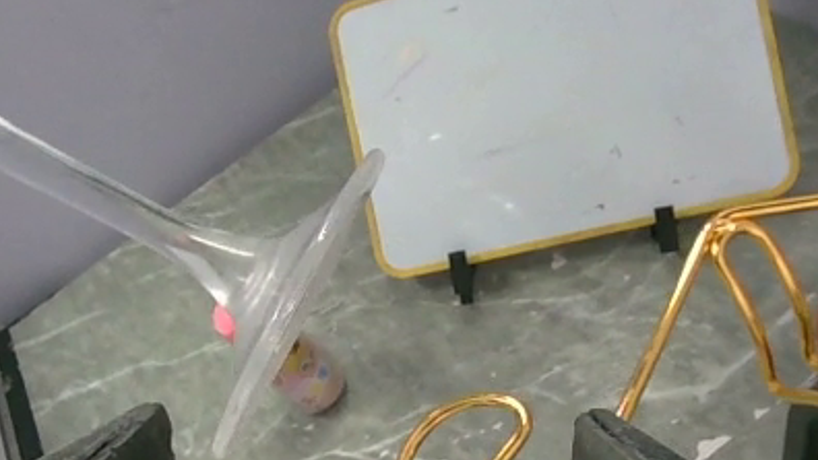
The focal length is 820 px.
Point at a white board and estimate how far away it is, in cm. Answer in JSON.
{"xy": [569, 83], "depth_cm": 57.0}
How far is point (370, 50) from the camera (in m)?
0.607
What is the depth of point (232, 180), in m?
0.783
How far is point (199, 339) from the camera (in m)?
0.692
